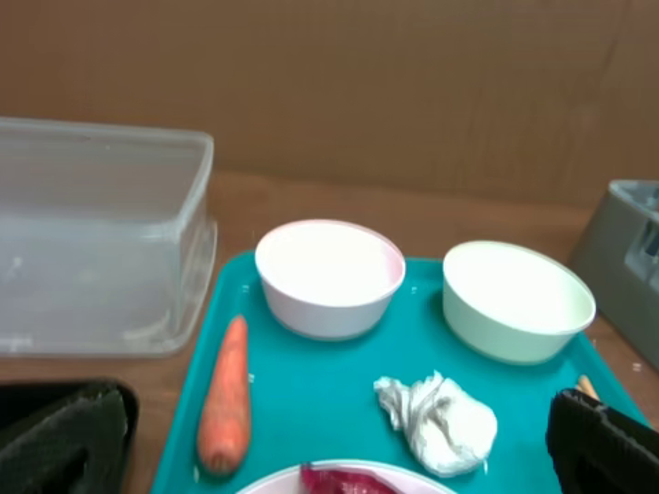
Input: How far off is the plate near (396,472) from whoever took this picture?
Output: Looks like 23.0 centimeters.
Input: how much further does the gripper need to advance to be level with the teal tray near (319,419)
Output: Around 13.5 centimeters to go.
Input: To line the hand up with the carrot near (224,423), how far left or right, and how far up or down?
Output: Shift 6.0 centimeters to the left and 11.8 centimeters down.
